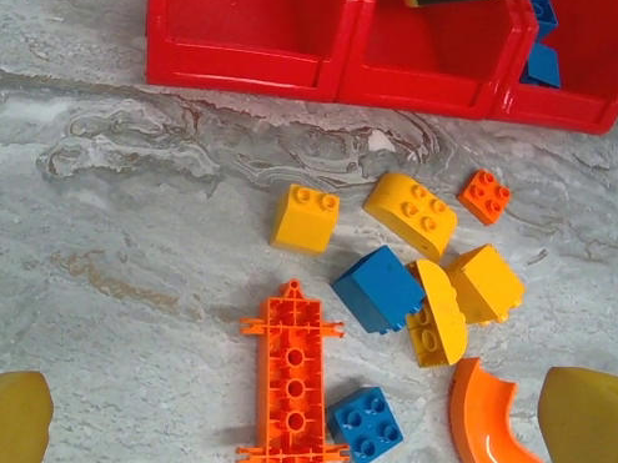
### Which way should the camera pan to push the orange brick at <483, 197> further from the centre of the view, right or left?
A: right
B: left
B

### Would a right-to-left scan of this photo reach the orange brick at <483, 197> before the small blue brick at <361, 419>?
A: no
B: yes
B

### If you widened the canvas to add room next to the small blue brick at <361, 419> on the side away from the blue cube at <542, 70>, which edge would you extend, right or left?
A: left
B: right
A

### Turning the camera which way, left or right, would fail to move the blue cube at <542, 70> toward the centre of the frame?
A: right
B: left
B

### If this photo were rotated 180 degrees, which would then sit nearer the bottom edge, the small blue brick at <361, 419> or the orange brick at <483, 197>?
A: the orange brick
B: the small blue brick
A

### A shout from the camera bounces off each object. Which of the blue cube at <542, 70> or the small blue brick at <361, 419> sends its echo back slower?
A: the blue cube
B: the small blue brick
A

